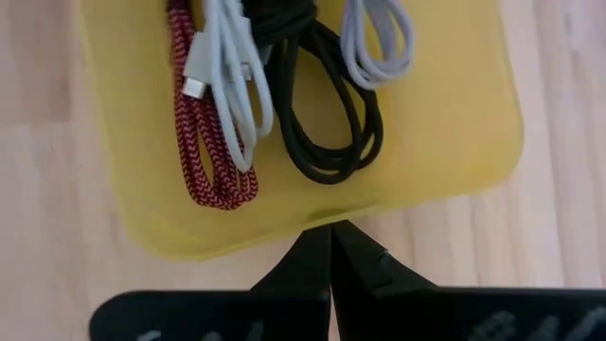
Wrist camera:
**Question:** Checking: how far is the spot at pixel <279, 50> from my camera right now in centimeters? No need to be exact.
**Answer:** 14

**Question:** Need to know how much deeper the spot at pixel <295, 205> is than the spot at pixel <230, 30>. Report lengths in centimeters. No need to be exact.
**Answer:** 4

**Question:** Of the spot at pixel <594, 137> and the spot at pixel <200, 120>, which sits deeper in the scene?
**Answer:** spot at pixel <594, 137>

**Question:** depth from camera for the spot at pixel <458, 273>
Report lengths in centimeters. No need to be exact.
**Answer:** 17

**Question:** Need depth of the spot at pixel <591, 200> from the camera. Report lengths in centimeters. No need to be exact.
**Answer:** 19

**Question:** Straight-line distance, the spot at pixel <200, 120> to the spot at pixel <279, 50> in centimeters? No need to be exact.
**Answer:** 5

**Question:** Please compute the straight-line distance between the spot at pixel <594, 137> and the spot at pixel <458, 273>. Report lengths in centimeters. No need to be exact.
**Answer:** 12

